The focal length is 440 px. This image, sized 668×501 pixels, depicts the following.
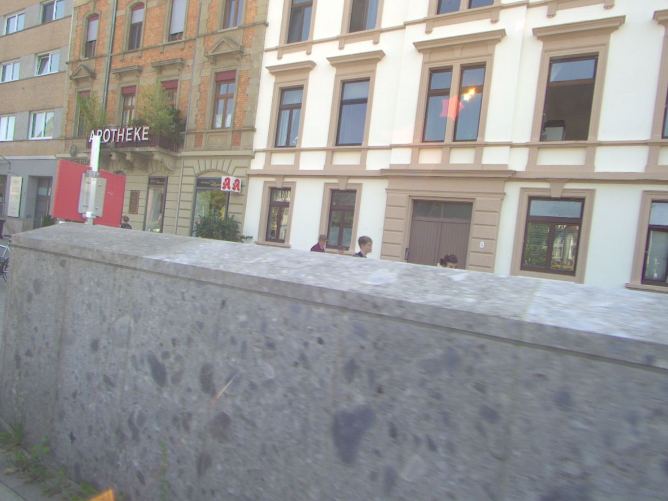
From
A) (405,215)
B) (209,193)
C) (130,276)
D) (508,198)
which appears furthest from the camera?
(209,193)

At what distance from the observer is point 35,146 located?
79.2 ft

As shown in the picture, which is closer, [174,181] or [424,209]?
[424,209]

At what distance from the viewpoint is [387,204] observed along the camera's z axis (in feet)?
44.2

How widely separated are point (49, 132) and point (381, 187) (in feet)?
67.8

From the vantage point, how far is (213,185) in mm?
17168

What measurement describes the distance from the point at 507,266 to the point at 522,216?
131 cm

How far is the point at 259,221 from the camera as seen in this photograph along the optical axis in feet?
52.9

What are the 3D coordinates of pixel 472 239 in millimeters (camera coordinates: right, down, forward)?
(3770, -275, 12187)

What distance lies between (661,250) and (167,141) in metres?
16.7

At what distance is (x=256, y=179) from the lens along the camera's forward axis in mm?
16304

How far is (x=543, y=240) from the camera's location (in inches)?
463

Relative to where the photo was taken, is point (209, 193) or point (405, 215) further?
point (209, 193)

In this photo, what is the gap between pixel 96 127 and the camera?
1958 cm

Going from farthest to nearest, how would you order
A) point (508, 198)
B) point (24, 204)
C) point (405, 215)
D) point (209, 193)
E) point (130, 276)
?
point (24, 204) > point (209, 193) > point (405, 215) > point (508, 198) > point (130, 276)

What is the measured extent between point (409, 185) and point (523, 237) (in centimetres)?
345

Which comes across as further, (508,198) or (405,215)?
(405,215)

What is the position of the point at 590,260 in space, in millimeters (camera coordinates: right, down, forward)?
(6287, 247, 11045)

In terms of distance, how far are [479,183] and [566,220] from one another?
7.65 feet

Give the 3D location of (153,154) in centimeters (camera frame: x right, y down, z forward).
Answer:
(-761, -387, 1854)

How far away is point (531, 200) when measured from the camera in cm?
1187

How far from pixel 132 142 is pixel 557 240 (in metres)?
16.2

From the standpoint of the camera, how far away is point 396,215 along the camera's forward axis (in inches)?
524
